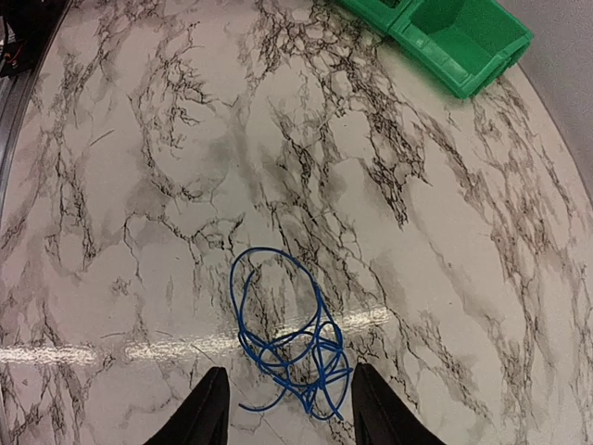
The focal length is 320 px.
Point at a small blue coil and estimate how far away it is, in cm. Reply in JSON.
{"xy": [326, 351], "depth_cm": 22.2}
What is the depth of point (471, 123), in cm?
31.5
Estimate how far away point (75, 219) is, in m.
0.240
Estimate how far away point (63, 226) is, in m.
0.237
